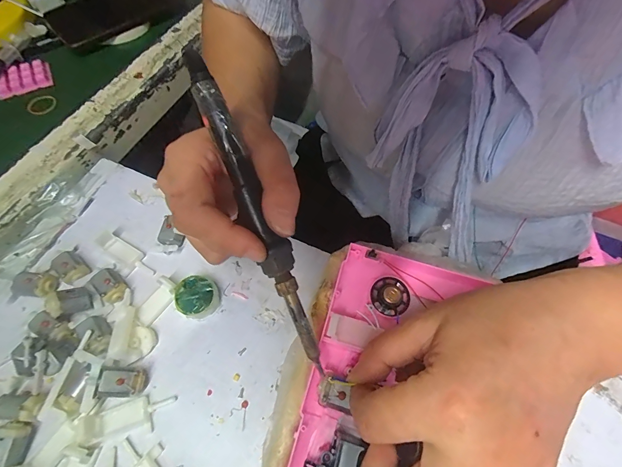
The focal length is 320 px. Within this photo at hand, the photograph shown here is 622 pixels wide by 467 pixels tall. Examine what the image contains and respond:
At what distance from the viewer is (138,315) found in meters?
0.26

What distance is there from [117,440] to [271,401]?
108mm

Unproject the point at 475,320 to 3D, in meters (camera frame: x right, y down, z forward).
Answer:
(0.076, 0.040, 0.151)

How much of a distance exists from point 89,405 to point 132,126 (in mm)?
296

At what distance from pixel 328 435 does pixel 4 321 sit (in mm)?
272

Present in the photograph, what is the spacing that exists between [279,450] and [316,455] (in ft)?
0.07

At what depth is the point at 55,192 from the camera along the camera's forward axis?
0.32 m

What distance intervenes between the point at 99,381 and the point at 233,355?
0.09 meters

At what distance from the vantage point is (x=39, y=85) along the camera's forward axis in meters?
0.40

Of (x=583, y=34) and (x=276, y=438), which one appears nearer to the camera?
(x=583, y=34)

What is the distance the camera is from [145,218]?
12.28 inches

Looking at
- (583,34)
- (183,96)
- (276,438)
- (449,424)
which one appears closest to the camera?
(449,424)

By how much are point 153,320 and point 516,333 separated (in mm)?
251

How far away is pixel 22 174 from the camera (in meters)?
0.31

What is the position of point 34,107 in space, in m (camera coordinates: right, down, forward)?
(-0.320, -0.146, 0.376)

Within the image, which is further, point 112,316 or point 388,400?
point 112,316

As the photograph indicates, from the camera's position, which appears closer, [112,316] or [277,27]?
[112,316]

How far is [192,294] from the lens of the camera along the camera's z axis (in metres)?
0.26

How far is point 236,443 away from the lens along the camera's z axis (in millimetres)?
228

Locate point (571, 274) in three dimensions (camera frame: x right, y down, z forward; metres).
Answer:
(0.135, 0.021, 0.168)

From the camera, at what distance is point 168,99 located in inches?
16.42

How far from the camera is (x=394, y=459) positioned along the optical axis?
0.511ft

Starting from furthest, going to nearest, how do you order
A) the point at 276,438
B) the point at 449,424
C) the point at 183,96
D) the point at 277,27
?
the point at 183,96
the point at 277,27
the point at 276,438
the point at 449,424
